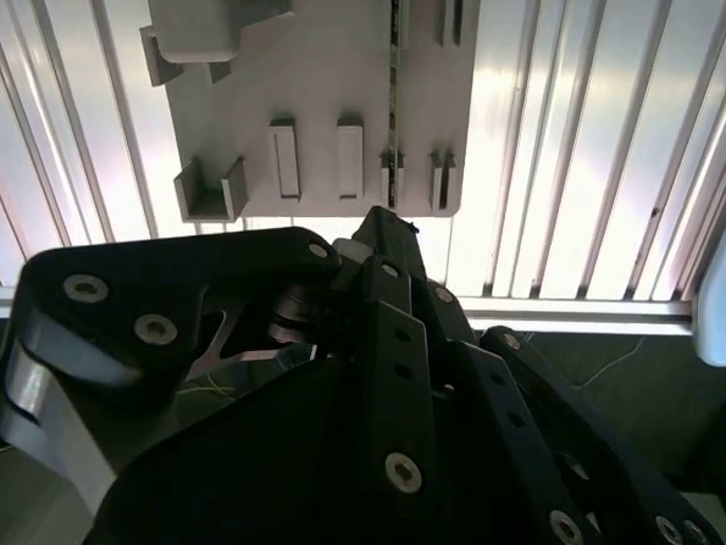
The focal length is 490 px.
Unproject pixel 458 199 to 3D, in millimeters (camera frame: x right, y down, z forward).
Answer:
(70, -54, 358)

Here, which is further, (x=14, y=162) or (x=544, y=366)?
(x=14, y=162)

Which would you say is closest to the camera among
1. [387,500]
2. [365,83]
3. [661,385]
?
[387,500]

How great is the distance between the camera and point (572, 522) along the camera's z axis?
70 mm

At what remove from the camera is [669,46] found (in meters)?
0.304

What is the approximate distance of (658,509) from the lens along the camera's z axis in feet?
0.282

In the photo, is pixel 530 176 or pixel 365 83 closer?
pixel 365 83

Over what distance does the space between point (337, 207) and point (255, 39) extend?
0.127 metres

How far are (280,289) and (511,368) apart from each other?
0.193ft

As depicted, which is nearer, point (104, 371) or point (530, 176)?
point (104, 371)

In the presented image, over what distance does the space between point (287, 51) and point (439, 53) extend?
9.8 centimetres

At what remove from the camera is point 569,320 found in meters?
0.425

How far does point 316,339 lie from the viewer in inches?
4.54

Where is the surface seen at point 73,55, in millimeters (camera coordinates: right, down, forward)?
(-196, -148, 318)

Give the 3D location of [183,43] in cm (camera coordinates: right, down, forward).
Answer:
(-6.9, -8.8, 18.0)

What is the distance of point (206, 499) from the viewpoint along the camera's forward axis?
0.059 m

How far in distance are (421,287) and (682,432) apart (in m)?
1.978

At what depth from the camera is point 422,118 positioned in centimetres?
32.7

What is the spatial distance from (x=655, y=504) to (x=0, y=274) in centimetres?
50.3

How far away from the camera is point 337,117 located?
328 mm

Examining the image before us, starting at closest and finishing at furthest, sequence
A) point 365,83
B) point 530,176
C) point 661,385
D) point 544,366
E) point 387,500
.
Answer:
point 387,500
point 544,366
point 365,83
point 530,176
point 661,385

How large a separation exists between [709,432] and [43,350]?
2.105 m

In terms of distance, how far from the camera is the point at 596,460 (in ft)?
0.320
